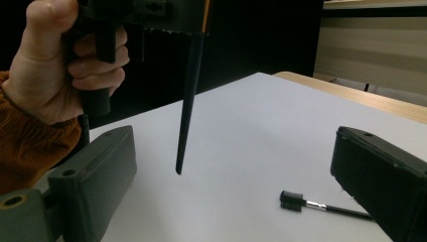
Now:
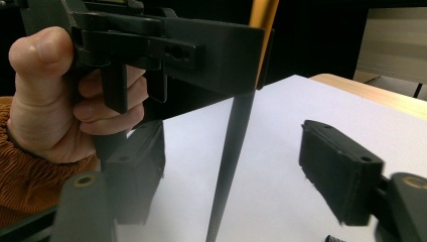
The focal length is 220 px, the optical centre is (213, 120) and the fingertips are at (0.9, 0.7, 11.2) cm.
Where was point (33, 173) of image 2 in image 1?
[25, 131]
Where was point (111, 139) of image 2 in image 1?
[95, 101]
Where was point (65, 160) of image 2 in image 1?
[55, 119]
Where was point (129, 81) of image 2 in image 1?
[116, 43]
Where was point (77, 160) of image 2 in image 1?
[65, 120]
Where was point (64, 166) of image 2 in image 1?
[53, 128]
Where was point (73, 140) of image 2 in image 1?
[63, 99]
